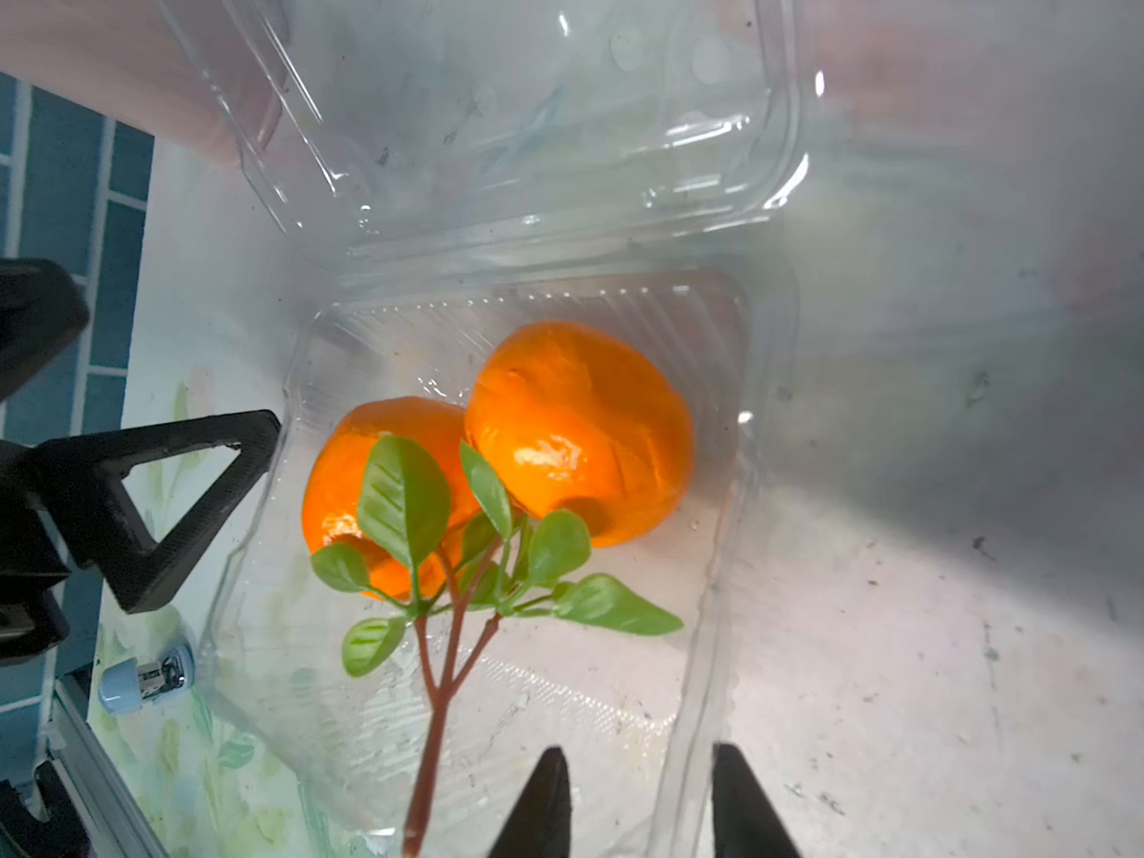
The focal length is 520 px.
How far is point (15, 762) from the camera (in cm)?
46.3
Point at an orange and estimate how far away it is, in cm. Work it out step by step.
Pixel: (580, 418)
Edges: (478, 378), (688, 483)
Span in pixels = √((688 - 478)² + (483 - 378)²) = 235 px
Physical span ≈ 5.8 cm
Distance = focal length × physical span / span in pixels = 520 × 5.8 / 235 = 12.8 cm
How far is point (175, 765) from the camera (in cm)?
35.5
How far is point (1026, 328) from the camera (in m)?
0.129
